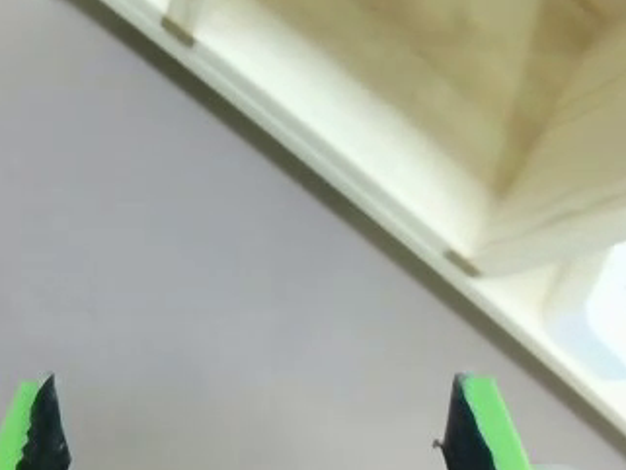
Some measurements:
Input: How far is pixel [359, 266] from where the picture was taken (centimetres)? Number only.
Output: 41.7
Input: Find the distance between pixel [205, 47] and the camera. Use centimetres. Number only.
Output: 34.0
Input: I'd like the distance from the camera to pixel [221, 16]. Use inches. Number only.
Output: 13.4
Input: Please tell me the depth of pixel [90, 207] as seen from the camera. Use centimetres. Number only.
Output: 37.3
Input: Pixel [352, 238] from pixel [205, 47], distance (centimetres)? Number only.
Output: 14.5
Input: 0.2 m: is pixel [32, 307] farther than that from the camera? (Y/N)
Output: Y
